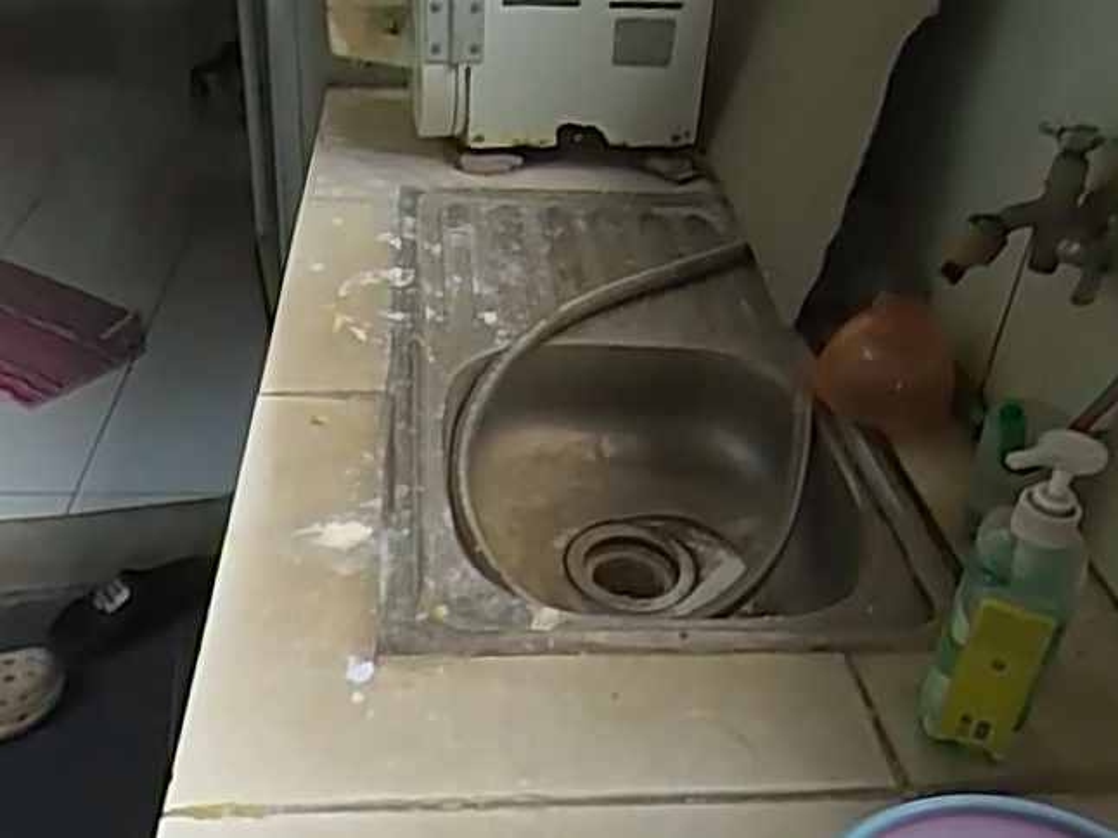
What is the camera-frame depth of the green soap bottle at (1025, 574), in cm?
61.7
